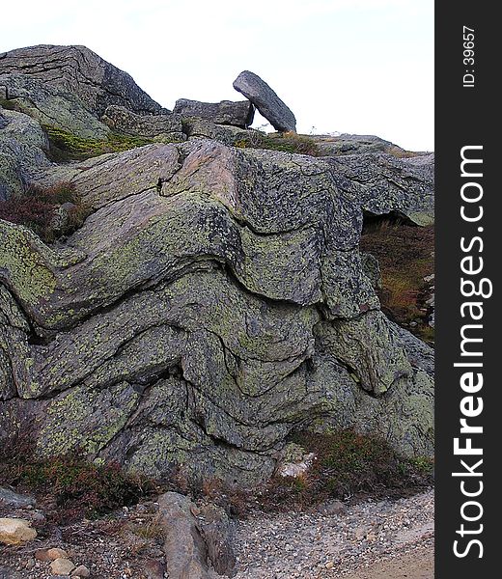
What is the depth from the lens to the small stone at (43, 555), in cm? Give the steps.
Edge pixels: (34, 555), (49, 555)
True span across the line of sight ≈ 25.9 cm
Apparent span = 49 - 34 = 15 px
Focal length ≈ 620 px
Distance = focal length · true span / apparent span = 620 · 25.9 / 15 = 1070.5 cm
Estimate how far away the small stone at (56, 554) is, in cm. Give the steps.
Edge pixels: (47, 555), (66, 552)
True span across the line of sight ≈ 32.8 cm
Apparent span = √((66 - 47)² + (555 - 552)²) = 19 px
Distance = focal length · true span / apparent span = 620 · 32.8 / 19 = 1070.3 cm
